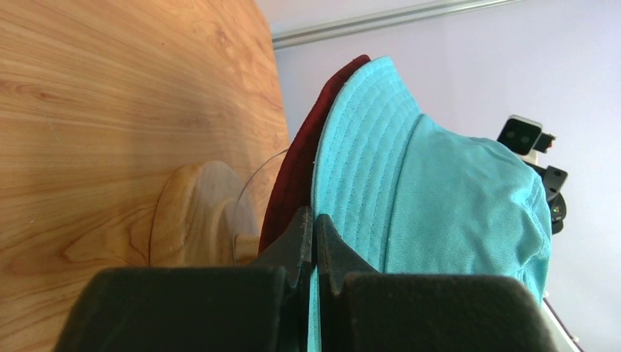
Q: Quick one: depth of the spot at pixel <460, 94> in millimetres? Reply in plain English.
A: The camera is separated from the spot at pixel <460, 94> by 797 millimeters.
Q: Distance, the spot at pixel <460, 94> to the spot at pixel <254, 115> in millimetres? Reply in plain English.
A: The straight-line distance between the spot at pixel <460, 94> and the spot at pixel <254, 115> is 575 millimeters.
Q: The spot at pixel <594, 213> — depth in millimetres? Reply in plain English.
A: The z-distance from the camera to the spot at pixel <594, 213> is 803 millimeters.
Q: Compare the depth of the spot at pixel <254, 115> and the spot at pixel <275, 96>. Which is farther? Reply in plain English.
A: Checking the spot at pixel <254, 115> against the spot at pixel <275, 96>, the farther from the camera turns out to be the spot at pixel <275, 96>.
